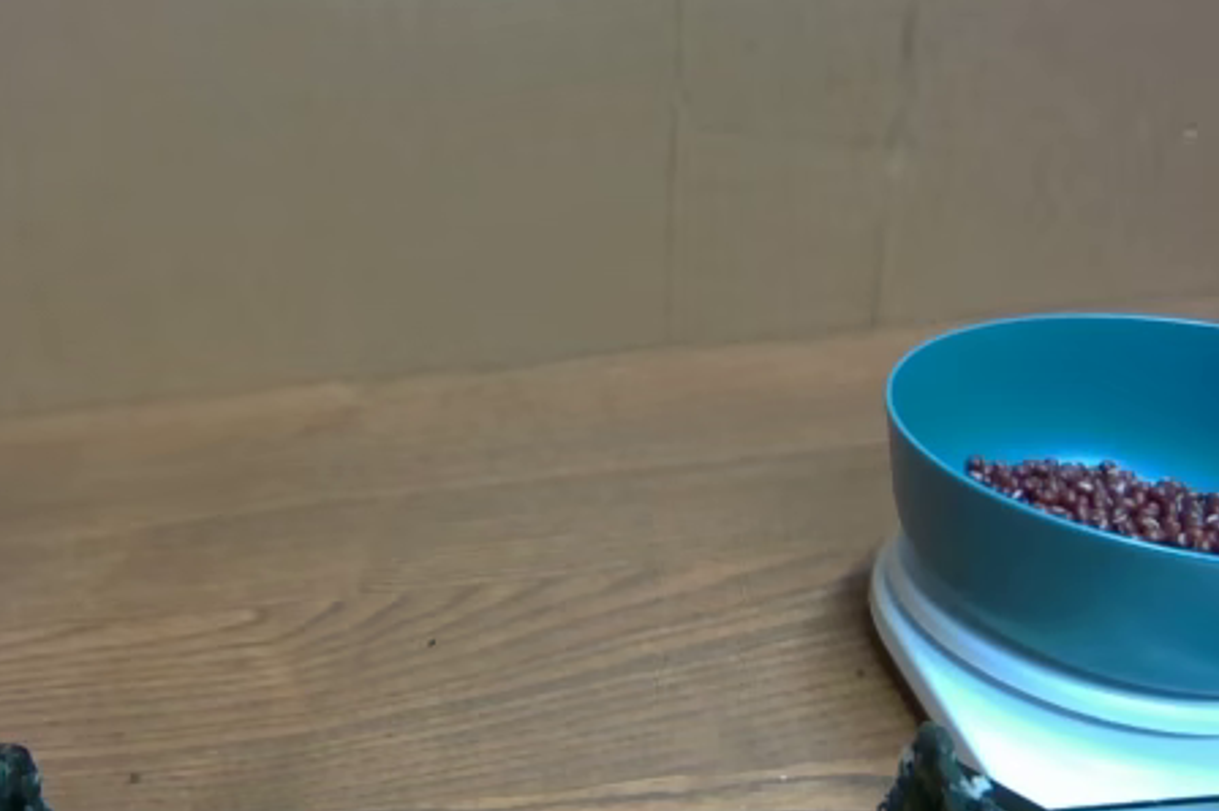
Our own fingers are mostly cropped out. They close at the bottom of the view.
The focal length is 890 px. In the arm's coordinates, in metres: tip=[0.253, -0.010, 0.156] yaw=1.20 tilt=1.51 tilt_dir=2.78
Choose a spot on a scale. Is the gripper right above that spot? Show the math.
Scale: at (1201, 779)
Going straight down, the gripper lands: below the image
Gap right in the image ≈ 0.201 m
Gap up in the image ≈ 0.115 m
Image right, in the arm's axes = (cos(yaw), sin(yaw)) = (cos(1.20), sin(1.20)) = (0.362, 0.932)
Image up, in the arm's axes = (-sin(yaw), cos(yaw)) = (-0.932, 0.362)
Move = gap right × image right + gap up × image up = 0.201 × (0.362, 0.932) + 0.115 × (-0.932, 0.362) = (-0.034, 0.229) m
New position = tip + move = (0.253, -0.010) + (-0.034, 0.229) = (0.219, 0.219) m
Length of the move = √((-0.034)² + 0.229²) = 0.232 m
Lined up (within 0.02 m)? 0.232 ≥ 0.02, so no
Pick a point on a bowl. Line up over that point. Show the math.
Bowl: at (1201, 401)
Going straight down, the gripper lands: below the image
Gap right in the image ≈ 0.267 m
Gap up in the image ≈ 0.240 m
Image right, in the arm's axes = (cos(yaw), sin(yaw)) = (cos(1.20), sin(1.20)) = (0.362, 0.932)
Image up, in the arm's axes = (-sin(yaw), cos(yaw)) = (-0.932, 0.362)
Move = gap right × image right + gap up × image up = 0.267 × (0.362, 0.932) + 0.240 × (-0.932, 0.362) = (-0.127, 0.336) m
New position = tip + move = (0.253, -0.010) + (-0.127, 0.336) = (0.126, 0.326) m
Length of the move = √((-0.127)² + 0.336²) = 0.359 m
Lined up to begin with (within 0.02 m)? 0.359 ≥ 0.02, so no
